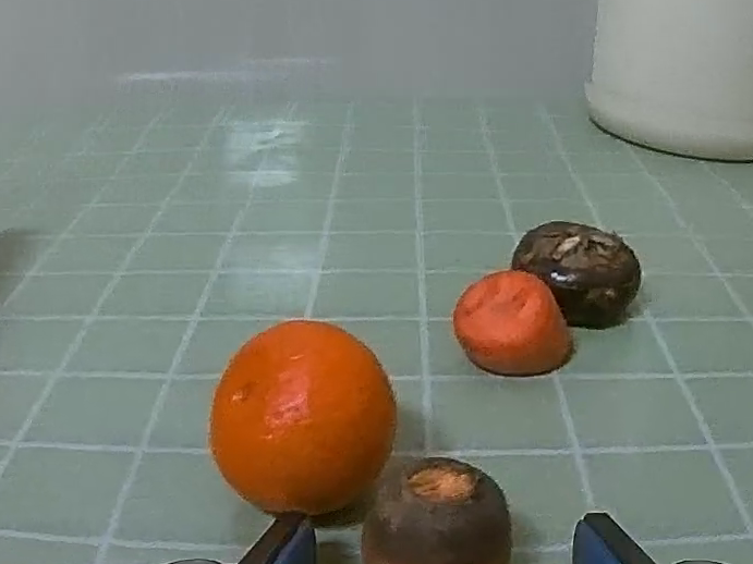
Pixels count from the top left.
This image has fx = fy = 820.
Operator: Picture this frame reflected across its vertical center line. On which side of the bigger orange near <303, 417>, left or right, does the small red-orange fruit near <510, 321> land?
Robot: Left.
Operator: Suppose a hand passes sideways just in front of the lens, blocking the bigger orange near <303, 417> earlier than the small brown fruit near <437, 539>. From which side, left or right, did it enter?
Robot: Left.
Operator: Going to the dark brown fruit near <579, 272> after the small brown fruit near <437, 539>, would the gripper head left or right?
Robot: Right.
